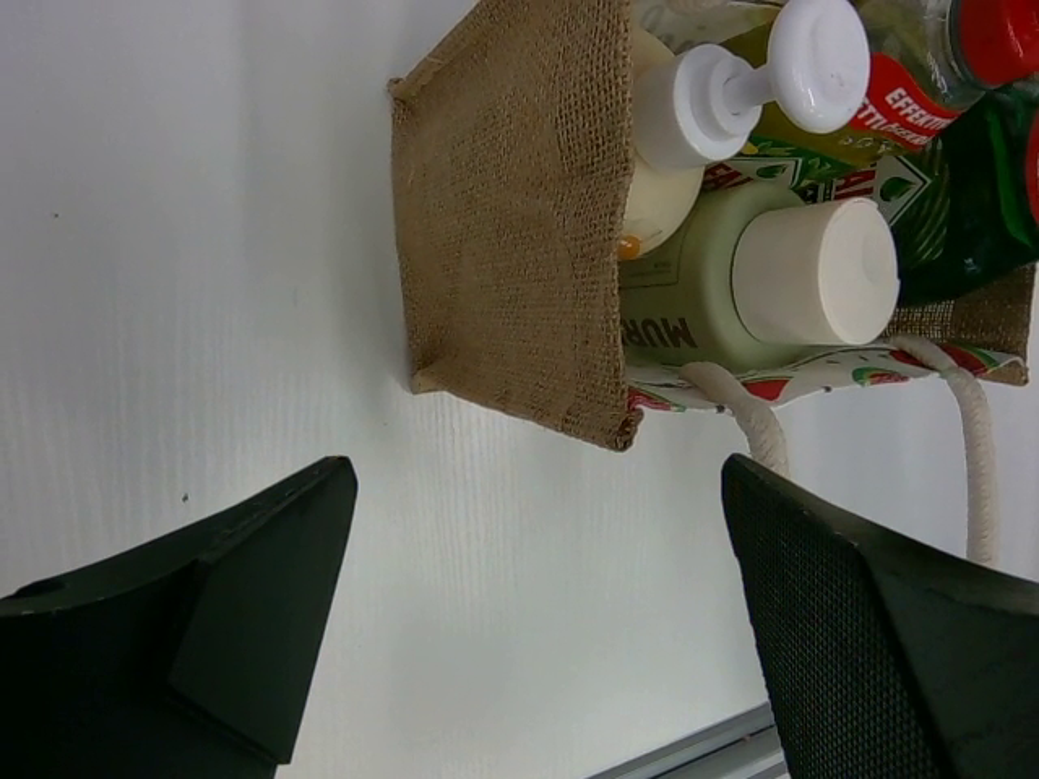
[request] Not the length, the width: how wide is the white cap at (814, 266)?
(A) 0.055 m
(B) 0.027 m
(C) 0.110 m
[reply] (A)
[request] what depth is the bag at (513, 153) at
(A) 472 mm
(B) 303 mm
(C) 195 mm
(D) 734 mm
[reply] (C)
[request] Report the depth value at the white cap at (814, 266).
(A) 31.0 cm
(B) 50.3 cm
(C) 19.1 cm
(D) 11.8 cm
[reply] (C)
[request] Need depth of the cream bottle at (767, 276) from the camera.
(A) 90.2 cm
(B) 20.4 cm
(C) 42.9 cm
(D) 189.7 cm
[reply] (B)
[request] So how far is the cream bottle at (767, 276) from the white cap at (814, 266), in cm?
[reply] 1.6 cm
